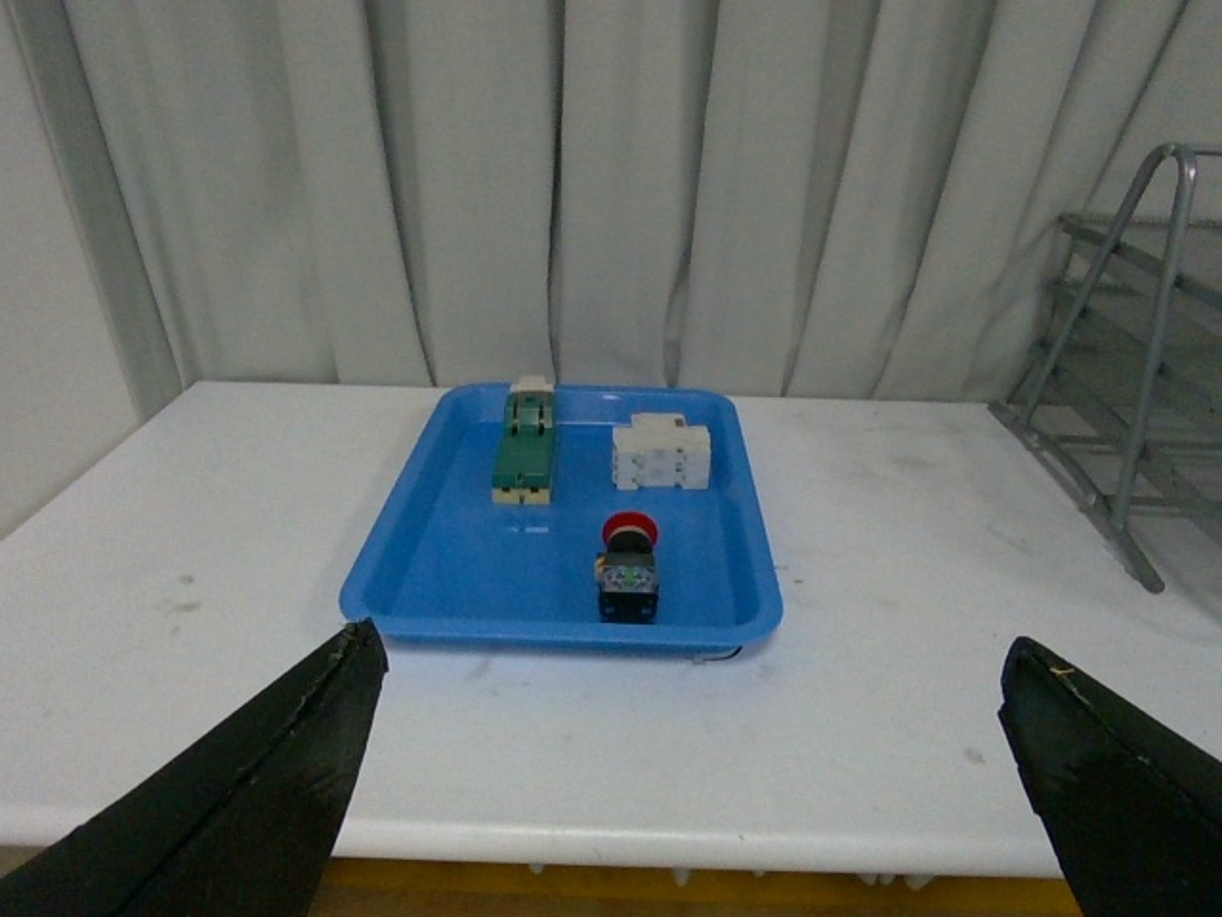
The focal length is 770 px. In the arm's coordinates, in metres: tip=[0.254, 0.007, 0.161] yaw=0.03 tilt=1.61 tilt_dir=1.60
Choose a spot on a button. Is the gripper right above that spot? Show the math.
Button: at (625, 566)
Spot straight below the gripper: below the image
Error right in the image ≈ 0.004 m
Error up in the image ≈ 0.309 m
Image right, in the arm's axes = (cos(yaw), sin(yaw)) = (cos(0.03), sin(0.03)) = (1.000, 0.030)
Image up, in the arm's axes = (-sin(yaw), cos(yaw)) = (-0.030, 1.000)
Move = error right × image right + error up × image up = 0.004 × (1.000, 0.030) + 0.309 × (-0.030, 1.000) = (-0.005, 0.309) m
Target = tip + move = (0.254, 0.007) + (-0.005, 0.309) = (0.249, 0.316) m
Length of the move = √((-0.005)² + 0.309²) = 0.309 m
Lined up (within 0.02 m)? 0.309 ≥ 0.02, so no
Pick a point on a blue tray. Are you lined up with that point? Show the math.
Blue tray: at (468, 574)
Spot straight below the gripper: below the image
Error right in the image ≈ -0.099 m
Error up in the image ≈ 0.342 m
Image right, in the arm's axes = (cos(yaw), sin(yaw)) = (cos(0.03), sin(0.03)) = (1.000, 0.030)
Image up, in the arm's axes = (-sin(yaw), cos(yaw)) = (-0.030, 1.000)
Move = error right × image right + error up × image up = -0.099 × (1.000, 0.030) + 0.342 × (-0.030, 1.000) = (-0.109, 0.339) m
Target = tip + move = (0.254, 0.007) + (-0.109, 0.339) = (0.145, 0.346) m
Length of the move = √((-0.109)² + 0.339²) = 0.356 m
Lined up (within 0.02 m)? 0.356 ≥ 0.02, so no
